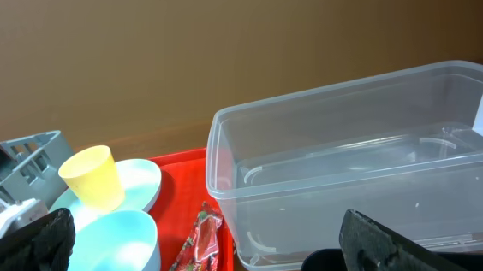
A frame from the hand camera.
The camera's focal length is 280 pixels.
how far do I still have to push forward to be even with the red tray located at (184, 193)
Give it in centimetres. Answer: ~26 centimetres
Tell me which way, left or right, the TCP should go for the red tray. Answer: left
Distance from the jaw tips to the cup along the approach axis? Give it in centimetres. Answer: ~23 centimetres
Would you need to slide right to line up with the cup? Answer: no
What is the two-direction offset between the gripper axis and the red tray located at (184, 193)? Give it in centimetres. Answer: left by 4 centimetres, down by 20 centimetres
